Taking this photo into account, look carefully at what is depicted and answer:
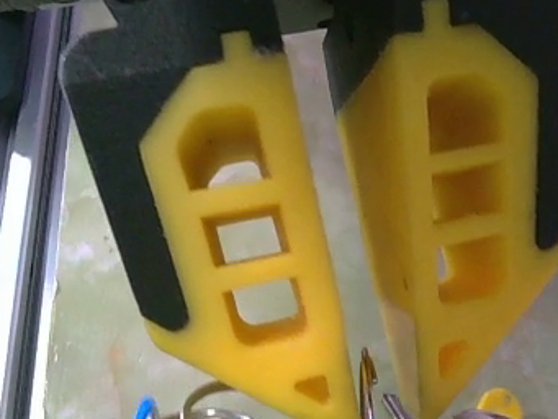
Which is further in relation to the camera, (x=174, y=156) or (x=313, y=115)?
(x=313, y=115)

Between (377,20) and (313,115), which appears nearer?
(377,20)

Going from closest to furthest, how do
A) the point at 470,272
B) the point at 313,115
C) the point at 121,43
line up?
the point at 121,43 < the point at 470,272 < the point at 313,115

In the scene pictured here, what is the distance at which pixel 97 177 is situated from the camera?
8.2 cm

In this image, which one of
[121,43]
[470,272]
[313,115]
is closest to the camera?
[121,43]

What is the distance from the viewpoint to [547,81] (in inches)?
3.31

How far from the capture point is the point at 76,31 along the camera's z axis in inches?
13.30

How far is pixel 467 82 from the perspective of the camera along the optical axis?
0.278 ft

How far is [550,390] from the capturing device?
0.844 ft

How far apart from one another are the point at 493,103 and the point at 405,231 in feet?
0.071

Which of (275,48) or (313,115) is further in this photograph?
(313,115)

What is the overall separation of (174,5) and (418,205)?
4.0cm

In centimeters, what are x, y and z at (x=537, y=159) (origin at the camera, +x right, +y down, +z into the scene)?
(3.7, -0.7, 8.8)

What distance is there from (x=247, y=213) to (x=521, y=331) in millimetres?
222

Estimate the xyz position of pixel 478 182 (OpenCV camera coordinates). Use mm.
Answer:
(30, -4, 93)

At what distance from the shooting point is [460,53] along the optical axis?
82mm

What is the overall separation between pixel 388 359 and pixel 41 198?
0.164 metres

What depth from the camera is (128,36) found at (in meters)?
0.079

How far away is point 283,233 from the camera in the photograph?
86 mm

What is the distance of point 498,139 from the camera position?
0.285 feet

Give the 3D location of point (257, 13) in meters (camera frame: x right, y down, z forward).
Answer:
(-0.002, -0.024, 0.079)

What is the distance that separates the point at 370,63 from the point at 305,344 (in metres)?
0.043
